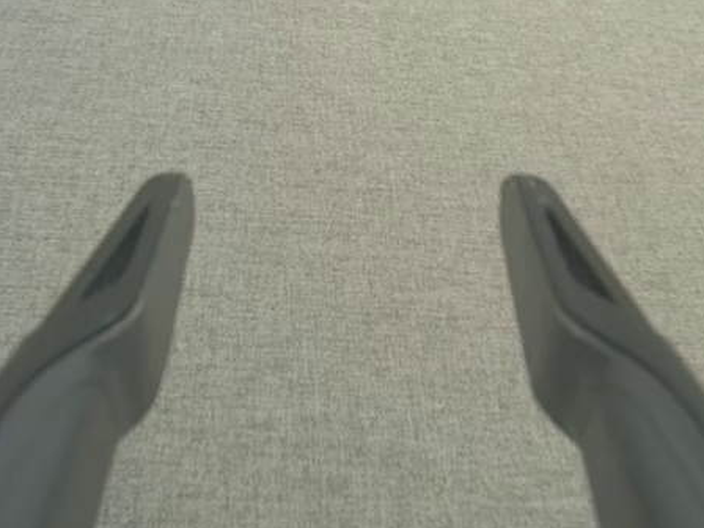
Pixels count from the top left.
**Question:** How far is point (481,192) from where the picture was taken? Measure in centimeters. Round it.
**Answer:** 25

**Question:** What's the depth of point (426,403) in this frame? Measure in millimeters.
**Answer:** 202

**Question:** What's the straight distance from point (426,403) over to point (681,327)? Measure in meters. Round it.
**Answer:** 0.08

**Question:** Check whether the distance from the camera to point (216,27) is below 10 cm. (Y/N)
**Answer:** N

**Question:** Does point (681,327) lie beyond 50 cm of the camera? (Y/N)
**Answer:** N

